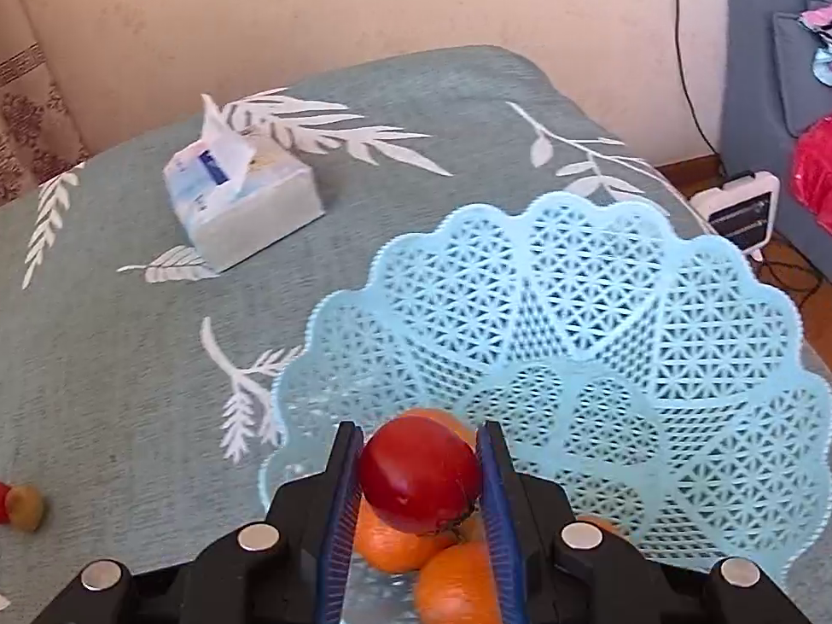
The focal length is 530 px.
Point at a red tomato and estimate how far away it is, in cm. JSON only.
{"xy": [418, 474], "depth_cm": 10.8}
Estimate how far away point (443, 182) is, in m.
0.371
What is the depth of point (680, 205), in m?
0.306
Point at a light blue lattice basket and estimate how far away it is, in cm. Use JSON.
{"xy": [631, 358], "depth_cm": 23.2}
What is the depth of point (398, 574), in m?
0.177
